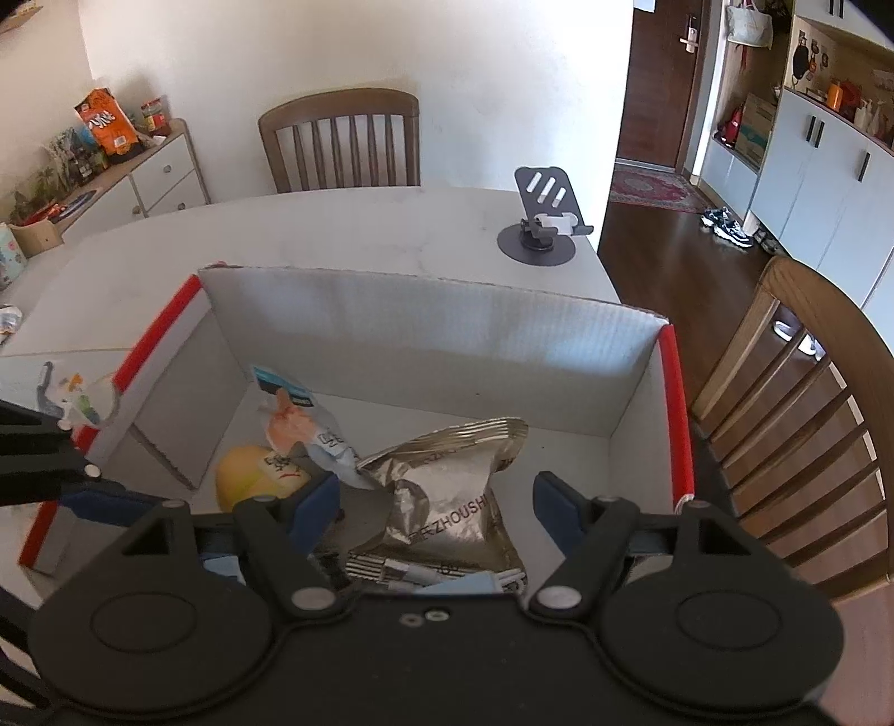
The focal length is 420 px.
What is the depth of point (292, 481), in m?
0.204
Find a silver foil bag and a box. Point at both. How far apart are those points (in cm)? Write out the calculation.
Silver foil bag: at (445, 515), depth ≈ 19.6 cm
Box: at (749, 134), depth ≈ 154.3 cm
Gap in the image plane ≈ 229.8 cm
Depth gap = 154.3 − 19.6 = 134.7 cm
Distance = √(gap in the image plane² + depth gap²) = √(229.8² + 134.7²) = 266.4 cm
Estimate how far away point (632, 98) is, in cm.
202.7
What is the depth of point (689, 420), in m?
0.644
